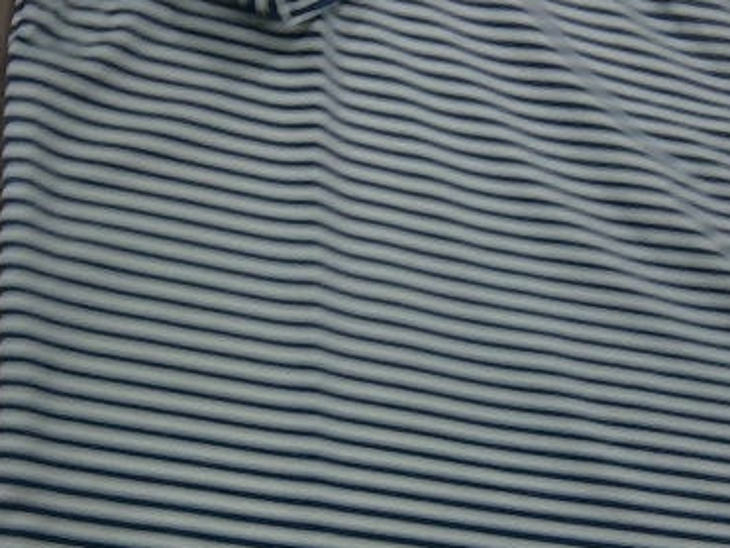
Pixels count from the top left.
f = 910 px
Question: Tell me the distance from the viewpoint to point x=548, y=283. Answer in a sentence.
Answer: Point x=548, y=283 appears at a camera distance of 307 millimeters.

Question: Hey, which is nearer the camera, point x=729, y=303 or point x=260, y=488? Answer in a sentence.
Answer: In this photo, of point x=729, y=303 and point x=260, y=488, the one closer to the camera is point x=260, y=488.

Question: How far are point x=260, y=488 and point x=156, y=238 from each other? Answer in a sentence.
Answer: The segment joining point x=260, y=488 and point x=156, y=238 has a length of 78 millimeters.

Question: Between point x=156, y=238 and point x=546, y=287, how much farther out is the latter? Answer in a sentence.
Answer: In this image, point x=546, y=287 is behind point x=156, y=238 by roughly 41 millimeters.

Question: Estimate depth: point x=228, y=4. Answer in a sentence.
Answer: From the lens, point x=228, y=4 is about 295 millimeters away.

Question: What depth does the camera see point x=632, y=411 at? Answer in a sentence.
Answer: From the lens, point x=632, y=411 is about 299 millimeters away.

